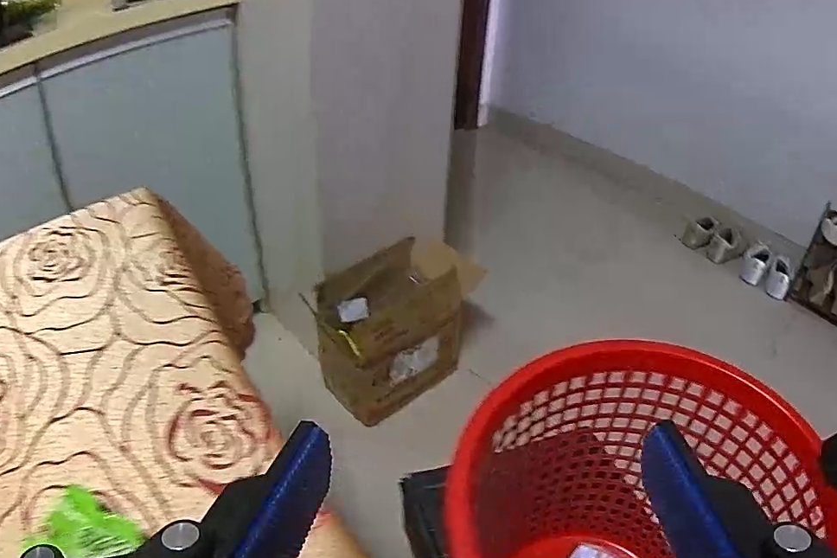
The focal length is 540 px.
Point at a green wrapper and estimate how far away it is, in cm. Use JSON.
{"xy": [79, 531], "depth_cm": 14.5}
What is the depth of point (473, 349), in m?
1.240
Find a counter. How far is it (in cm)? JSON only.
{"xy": [52, 112], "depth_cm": 63.2}
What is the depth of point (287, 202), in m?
0.951
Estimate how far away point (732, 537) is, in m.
0.074
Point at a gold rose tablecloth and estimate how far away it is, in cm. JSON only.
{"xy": [75, 330], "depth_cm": 24.7}
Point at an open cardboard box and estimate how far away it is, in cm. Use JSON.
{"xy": [392, 322], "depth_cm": 94.1}
